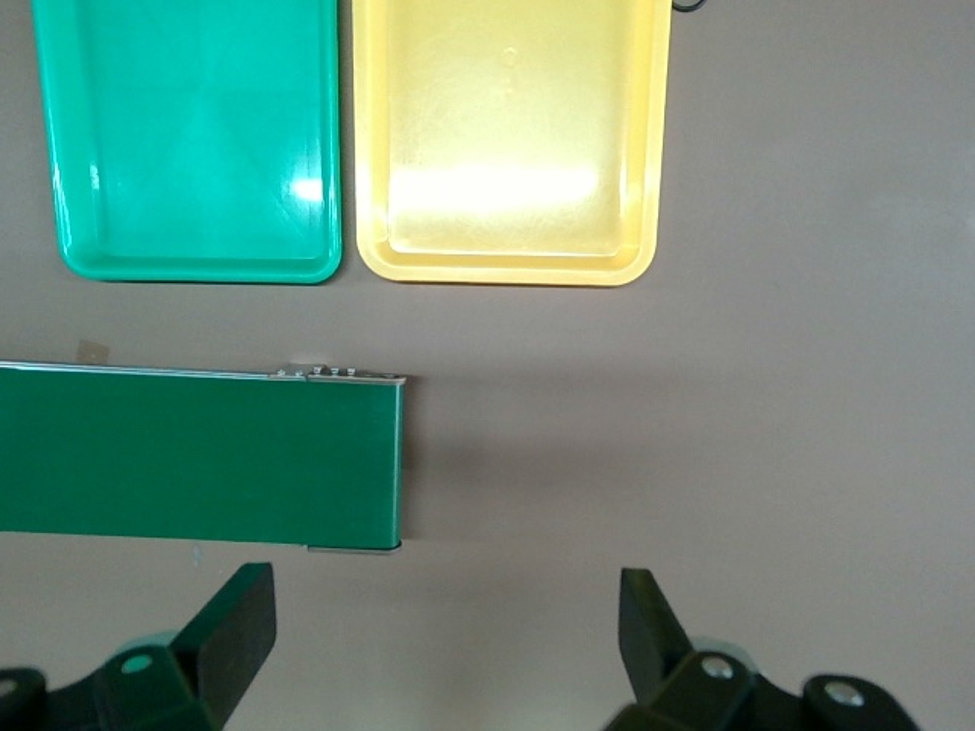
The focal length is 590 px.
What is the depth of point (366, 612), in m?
0.605
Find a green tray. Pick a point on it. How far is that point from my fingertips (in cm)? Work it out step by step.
Where the fingertips would meet: at (452, 582), depth ≈ 16.4 cm
Green tray: at (191, 110), depth ≈ 52.3 cm
Forward = object depth - fingertip depth = 52.3 - 16.4 = 35.9 cm
Right of the fingertips ≈ -25.8 cm
Down from the fingertips ≈ -29.1 cm
Straight-line distance = √(forward² + right² + down²) = √(35.9² + (-25.8)² + (-29.1)²) = 52.9 cm
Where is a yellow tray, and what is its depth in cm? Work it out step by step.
Pixel: (509, 114)
Opposite edges: (357, 143), (661, 143)
Size in pixels = 661 - 357 = 304 px
Physical size ≈ 26.3 cm
Distance from the camera = focal length × physical size / size in pixels = 590 × 26.3 / 304 = 51.0 cm
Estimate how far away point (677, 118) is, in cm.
52.3
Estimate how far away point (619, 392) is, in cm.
56.6
